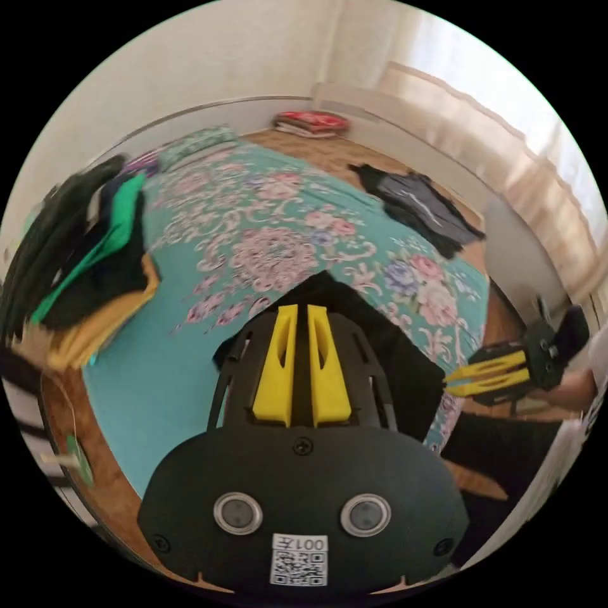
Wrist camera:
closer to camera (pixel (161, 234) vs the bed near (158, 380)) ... the bed near (158, 380)
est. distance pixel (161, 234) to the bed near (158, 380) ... 21.3 in
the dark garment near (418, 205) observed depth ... 30.1 in
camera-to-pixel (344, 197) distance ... 27.4 in
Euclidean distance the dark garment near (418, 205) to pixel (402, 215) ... 10.2 in
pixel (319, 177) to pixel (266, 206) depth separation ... 6.5 in
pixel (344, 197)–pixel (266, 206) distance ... 13.7 in
